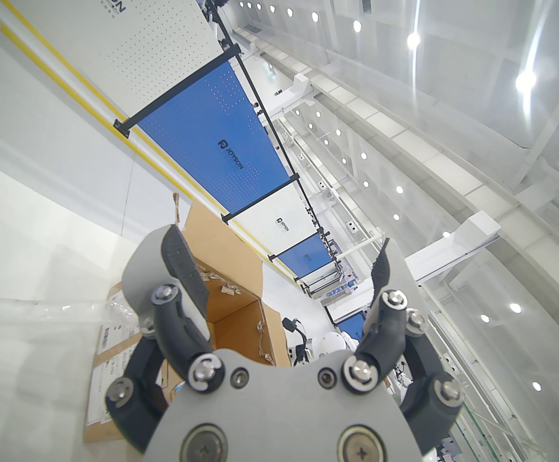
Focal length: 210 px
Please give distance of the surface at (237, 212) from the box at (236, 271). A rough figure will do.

~238 centimetres

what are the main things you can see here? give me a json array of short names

["robot gripper", "cardboard box", "blue panels", "white panels", "ceiling lights", "yellow floor lines"]

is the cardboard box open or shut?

it's open, with a flap sticking up.

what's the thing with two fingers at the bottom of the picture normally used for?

it's a gripper, used for grabbing and holding objects.

